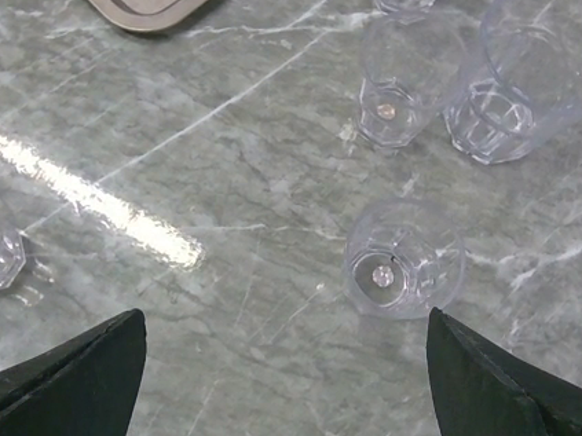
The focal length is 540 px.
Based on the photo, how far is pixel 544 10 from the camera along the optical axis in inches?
16.31

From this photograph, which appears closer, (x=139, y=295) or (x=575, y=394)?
(x=575, y=394)

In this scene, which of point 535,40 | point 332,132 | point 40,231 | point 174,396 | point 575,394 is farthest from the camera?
point 535,40

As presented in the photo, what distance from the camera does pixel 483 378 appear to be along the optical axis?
97 mm

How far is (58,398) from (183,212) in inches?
10.21

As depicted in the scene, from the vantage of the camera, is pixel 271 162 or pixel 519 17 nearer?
pixel 271 162

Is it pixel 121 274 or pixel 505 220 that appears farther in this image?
pixel 505 220

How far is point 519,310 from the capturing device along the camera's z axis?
34.5 centimetres

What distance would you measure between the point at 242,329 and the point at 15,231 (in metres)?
0.155

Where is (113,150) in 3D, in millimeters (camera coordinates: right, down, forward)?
(-116, -44, 361)

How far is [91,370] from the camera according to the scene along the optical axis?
4.35 inches

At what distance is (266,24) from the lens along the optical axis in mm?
396

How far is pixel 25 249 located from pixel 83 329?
0.207ft

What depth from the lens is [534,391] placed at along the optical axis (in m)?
0.086

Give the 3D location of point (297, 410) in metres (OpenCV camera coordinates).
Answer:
(0.004, 0.116, 0.318)

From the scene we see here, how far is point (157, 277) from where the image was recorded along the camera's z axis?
1.108ft

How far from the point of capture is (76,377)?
103 mm

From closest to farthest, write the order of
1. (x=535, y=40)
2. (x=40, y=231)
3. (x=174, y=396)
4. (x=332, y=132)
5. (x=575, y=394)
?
1. (x=575, y=394)
2. (x=174, y=396)
3. (x=40, y=231)
4. (x=332, y=132)
5. (x=535, y=40)

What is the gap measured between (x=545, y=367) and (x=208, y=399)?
213 millimetres

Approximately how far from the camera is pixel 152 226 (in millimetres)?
347

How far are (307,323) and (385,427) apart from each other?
0.078 meters

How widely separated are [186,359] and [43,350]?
3.36 inches

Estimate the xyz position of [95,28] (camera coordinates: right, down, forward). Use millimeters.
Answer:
(-135, -131, 387)
